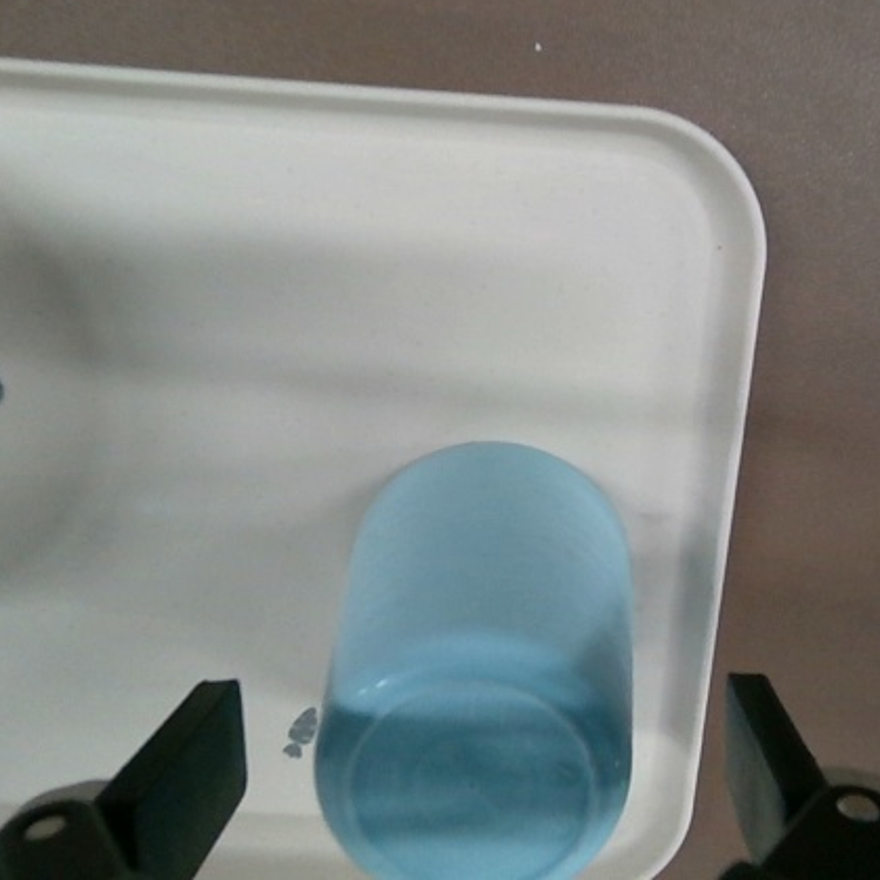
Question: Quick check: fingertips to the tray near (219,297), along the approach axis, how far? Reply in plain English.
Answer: To be level with the tray near (219,297), the gripper must still advance 4.3 centimetres.

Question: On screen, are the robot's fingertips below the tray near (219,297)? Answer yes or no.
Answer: Yes.

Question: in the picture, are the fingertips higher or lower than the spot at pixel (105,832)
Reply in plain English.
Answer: In the picture, the fingertips appear higher than the spot at pixel (105,832).

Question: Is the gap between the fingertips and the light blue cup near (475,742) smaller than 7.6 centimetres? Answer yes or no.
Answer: Yes

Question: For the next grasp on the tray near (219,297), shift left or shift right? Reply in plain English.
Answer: Relative to the end effector, the tray near (219,297) falls on the left.

